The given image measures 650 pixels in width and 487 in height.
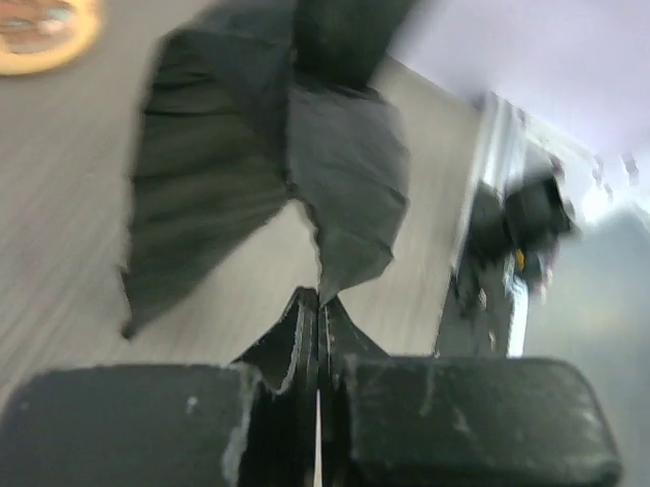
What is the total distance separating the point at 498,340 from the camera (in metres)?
0.525

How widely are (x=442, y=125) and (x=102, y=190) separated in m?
0.494

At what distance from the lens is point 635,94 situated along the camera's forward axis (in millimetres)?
636

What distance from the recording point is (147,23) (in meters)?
0.520

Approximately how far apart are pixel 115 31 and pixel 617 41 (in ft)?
2.269

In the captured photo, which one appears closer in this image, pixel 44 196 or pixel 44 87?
pixel 44 196

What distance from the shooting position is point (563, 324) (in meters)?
0.575

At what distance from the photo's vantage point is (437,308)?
20.15 inches

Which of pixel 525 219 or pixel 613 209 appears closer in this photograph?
pixel 613 209

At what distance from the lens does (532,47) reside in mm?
631

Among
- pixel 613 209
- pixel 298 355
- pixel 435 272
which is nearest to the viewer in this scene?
pixel 298 355

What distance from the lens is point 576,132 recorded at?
28.56 inches

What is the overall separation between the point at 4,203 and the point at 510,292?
605 mm

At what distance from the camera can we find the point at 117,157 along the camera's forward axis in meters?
0.442

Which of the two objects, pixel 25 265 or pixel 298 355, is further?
pixel 25 265

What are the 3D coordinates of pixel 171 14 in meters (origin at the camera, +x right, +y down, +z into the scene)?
(-0.205, -0.306, 0.538)

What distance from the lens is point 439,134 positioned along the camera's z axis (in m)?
0.632

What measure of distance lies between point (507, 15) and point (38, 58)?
24.32 inches

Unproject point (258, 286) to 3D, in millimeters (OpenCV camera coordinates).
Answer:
(-73, 47, 443)

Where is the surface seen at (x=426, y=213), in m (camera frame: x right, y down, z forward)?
(0.142, -0.042, 0.564)

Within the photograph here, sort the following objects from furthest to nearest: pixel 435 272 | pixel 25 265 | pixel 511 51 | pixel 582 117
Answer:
pixel 582 117 → pixel 511 51 → pixel 435 272 → pixel 25 265

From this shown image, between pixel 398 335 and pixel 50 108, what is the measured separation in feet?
1.521

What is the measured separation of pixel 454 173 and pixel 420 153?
61 mm
